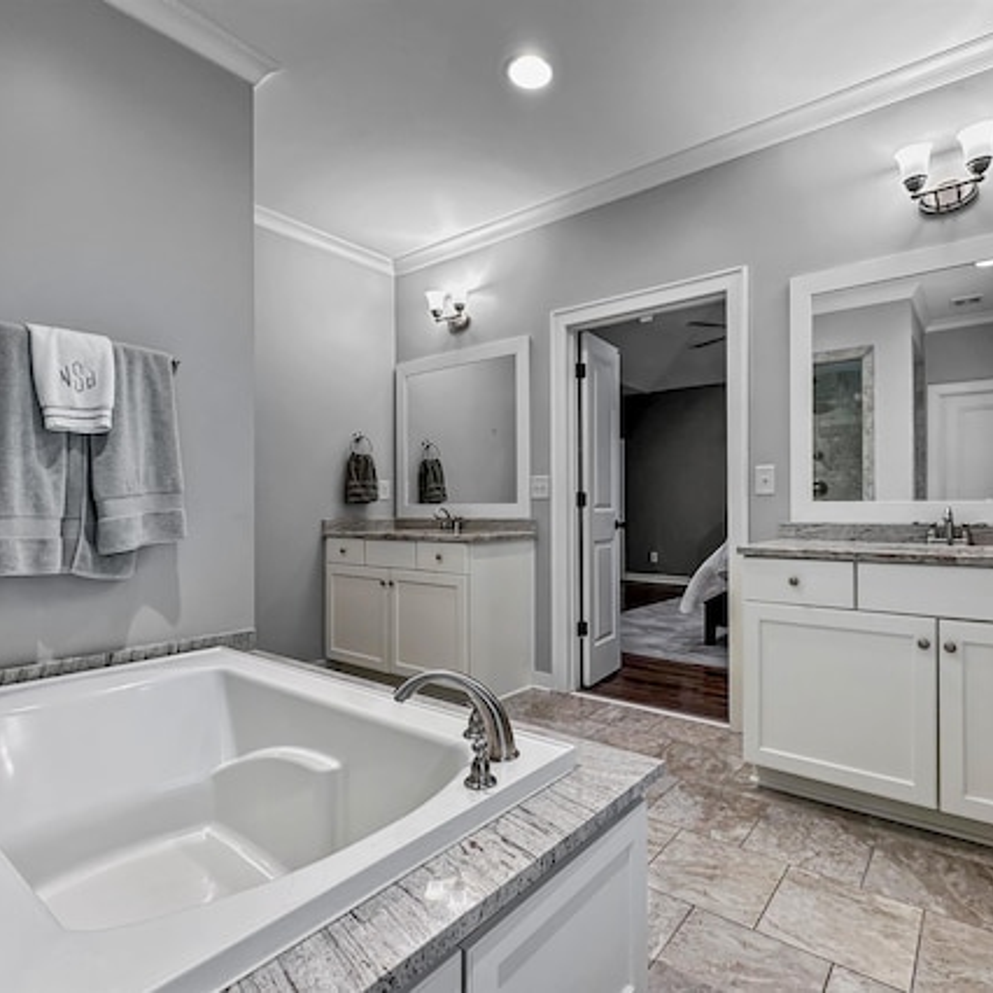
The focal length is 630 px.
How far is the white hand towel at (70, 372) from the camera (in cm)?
166.8
